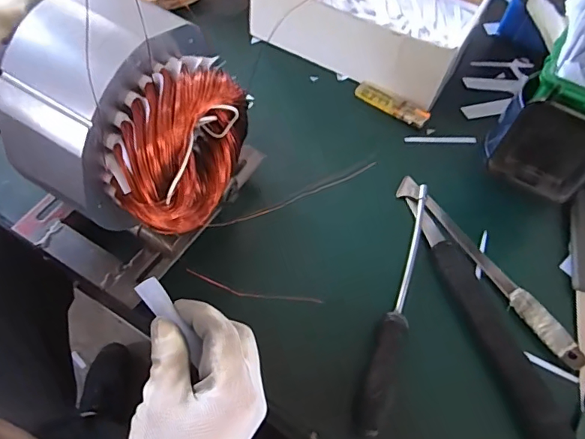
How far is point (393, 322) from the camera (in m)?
0.409
